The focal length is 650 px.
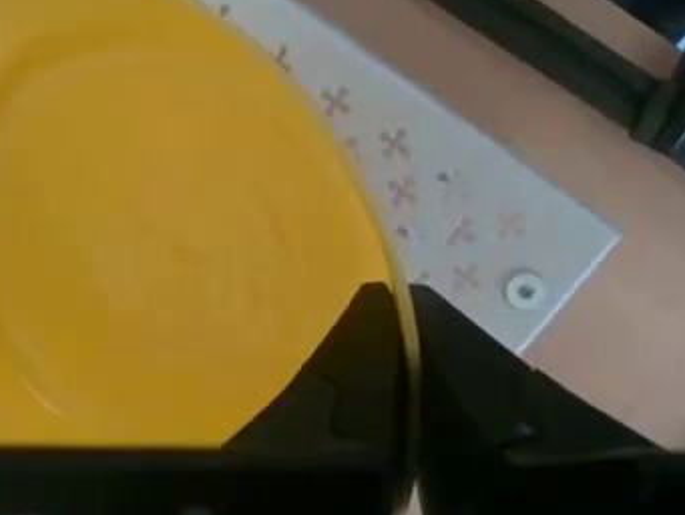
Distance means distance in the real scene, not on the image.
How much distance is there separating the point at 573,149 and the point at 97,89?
213 millimetres

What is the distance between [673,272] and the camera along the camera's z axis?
0.29 m

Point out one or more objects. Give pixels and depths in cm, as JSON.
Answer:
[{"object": "yellow bowl", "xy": [13, 222], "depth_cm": 14.1}]

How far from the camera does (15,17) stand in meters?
0.12

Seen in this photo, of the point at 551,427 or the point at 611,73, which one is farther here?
the point at 611,73

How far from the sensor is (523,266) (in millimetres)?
158

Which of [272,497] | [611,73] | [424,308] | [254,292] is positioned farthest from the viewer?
[611,73]

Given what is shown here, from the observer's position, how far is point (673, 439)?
0.997 feet

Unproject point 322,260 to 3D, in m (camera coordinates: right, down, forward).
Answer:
(-0.004, 0.000, 0.133)

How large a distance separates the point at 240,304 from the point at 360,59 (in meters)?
0.06

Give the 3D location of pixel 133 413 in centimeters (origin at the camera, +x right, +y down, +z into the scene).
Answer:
(-4.7, 3.5, 14.7)

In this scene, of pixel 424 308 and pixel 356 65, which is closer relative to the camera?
pixel 424 308

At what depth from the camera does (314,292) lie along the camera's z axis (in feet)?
0.44

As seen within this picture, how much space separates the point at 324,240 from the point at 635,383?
225 mm

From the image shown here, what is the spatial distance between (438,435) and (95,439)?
0.322 ft

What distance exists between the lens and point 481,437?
6.4cm

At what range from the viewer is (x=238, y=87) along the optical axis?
0.13 meters

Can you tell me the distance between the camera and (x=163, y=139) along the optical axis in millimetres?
132
